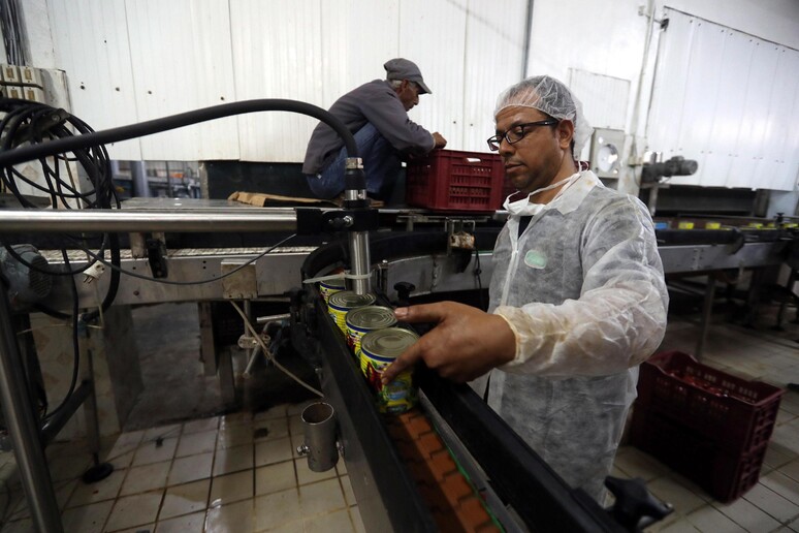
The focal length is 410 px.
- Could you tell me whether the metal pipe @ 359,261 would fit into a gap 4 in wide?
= yes
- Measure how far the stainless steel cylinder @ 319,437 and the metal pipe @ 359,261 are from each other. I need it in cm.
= 33.6
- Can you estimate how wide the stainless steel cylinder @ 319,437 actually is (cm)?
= 5.6
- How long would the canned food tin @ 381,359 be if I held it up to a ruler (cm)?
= 12.9
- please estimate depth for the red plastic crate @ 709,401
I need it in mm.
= 1450
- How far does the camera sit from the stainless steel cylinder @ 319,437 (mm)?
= 738
